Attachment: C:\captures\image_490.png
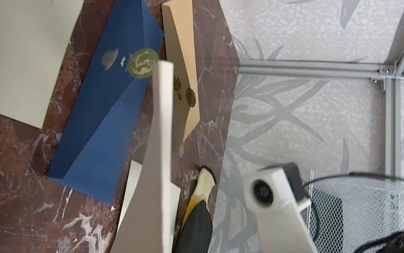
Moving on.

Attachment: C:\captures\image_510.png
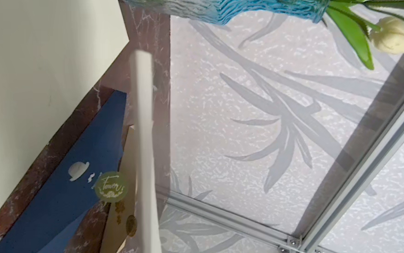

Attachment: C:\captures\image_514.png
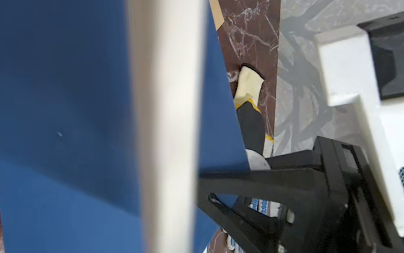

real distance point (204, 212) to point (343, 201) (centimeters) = 8.0
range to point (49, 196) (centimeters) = 17.5
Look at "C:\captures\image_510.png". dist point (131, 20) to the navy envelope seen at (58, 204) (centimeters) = 20.7
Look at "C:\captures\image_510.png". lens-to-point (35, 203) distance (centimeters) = 25.9
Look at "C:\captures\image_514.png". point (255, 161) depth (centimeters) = 19.4
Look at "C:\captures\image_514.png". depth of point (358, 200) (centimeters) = 17.7
